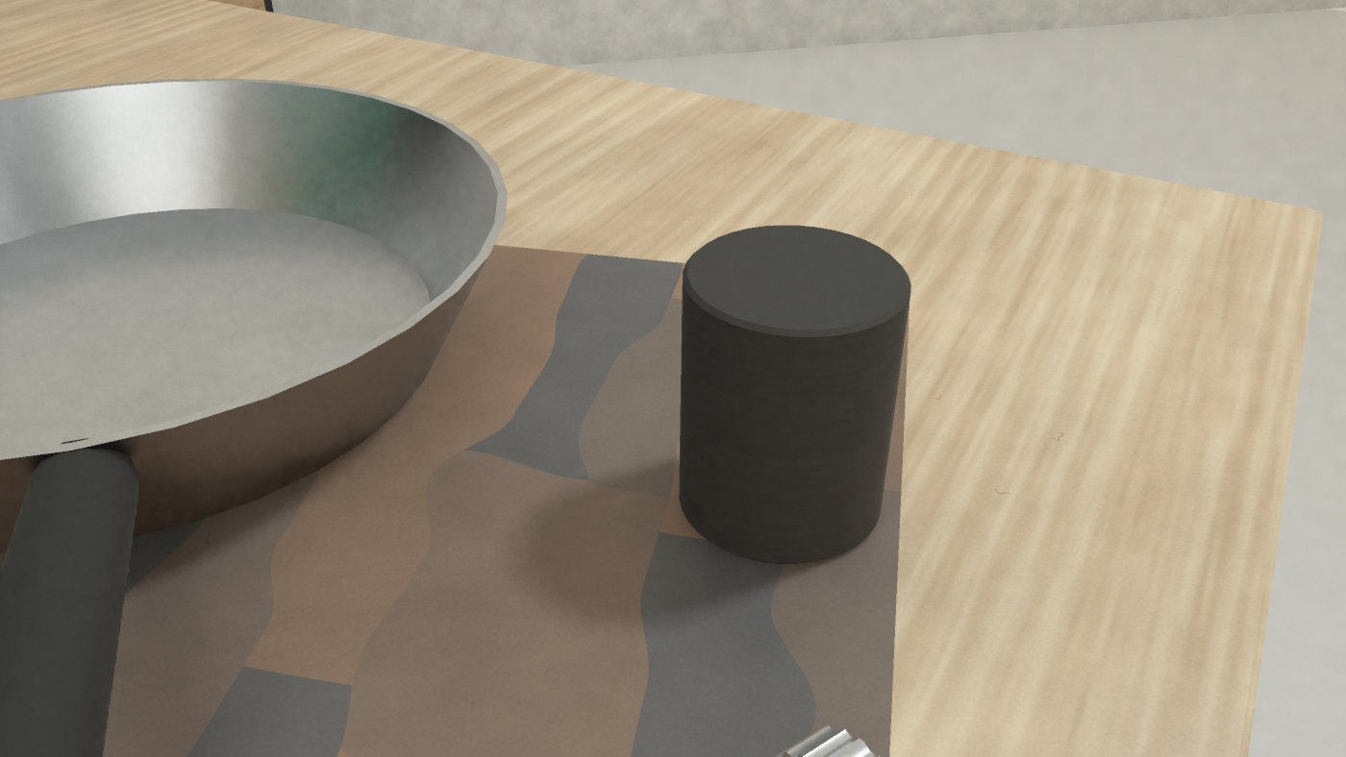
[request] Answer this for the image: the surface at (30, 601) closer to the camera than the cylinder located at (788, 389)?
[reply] Yep.
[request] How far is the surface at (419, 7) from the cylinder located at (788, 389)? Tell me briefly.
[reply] Estimated: 318.7 cm.
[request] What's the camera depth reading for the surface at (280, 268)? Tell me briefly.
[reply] Around 41.0 cm.
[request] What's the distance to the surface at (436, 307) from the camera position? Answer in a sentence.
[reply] I'd say 30.7 cm.
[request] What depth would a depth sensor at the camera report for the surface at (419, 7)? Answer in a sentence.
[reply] It's roughly 320.5 cm from the lens.
